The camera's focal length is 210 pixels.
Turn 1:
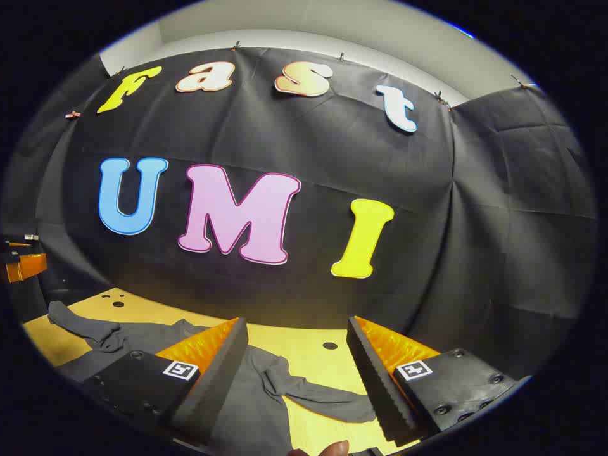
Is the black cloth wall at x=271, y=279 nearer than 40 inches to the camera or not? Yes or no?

yes

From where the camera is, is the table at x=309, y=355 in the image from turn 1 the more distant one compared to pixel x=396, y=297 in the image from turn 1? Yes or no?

no

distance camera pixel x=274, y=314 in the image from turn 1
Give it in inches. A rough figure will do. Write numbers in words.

twenty-seven inches

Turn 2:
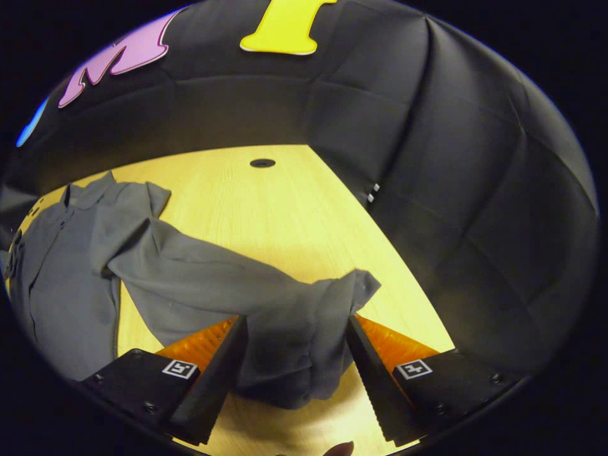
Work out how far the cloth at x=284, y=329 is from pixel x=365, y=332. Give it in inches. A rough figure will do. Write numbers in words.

three inches

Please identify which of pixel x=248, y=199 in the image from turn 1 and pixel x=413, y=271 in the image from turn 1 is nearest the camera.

pixel x=248, y=199 in the image from turn 1

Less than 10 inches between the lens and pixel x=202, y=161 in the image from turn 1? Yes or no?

no

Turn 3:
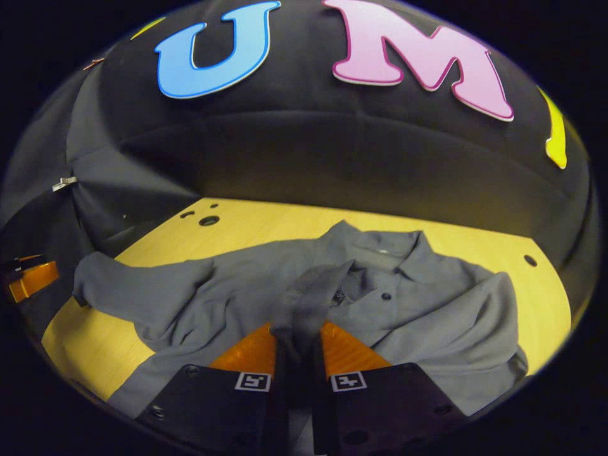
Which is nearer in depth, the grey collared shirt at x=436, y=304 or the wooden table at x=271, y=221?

the grey collared shirt

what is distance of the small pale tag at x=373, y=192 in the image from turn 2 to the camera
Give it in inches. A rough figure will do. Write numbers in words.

twenty-three inches

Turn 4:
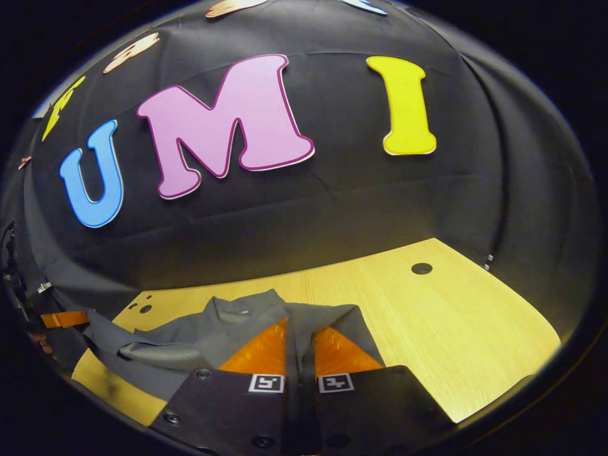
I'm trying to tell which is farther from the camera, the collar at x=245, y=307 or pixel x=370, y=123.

the collar at x=245, y=307

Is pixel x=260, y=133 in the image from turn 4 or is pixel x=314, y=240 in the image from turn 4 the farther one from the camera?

pixel x=314, y=240 in the image from turn 4

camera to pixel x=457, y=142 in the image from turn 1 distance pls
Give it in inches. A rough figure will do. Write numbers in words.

twenty-seven inches

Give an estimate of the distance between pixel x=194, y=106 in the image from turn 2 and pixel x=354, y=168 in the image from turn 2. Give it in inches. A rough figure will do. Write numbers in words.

nineteen inches

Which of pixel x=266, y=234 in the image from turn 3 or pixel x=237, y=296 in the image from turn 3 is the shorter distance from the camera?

pixel x=237, y=296 in the image from turn 3

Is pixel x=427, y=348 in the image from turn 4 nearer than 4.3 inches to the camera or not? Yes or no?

no

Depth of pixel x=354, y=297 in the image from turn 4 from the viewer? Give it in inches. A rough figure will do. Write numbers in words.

sixteen inches

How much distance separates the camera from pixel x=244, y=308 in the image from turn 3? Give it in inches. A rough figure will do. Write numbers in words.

ten inches

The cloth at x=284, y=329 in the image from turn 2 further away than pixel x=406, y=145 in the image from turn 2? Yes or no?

no

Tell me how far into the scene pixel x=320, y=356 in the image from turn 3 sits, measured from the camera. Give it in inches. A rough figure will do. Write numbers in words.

three inches

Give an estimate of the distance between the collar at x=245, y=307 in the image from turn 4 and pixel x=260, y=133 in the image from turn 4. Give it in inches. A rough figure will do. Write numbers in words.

seventeen inches

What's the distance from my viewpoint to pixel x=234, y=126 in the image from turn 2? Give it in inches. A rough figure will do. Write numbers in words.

seventeen inches

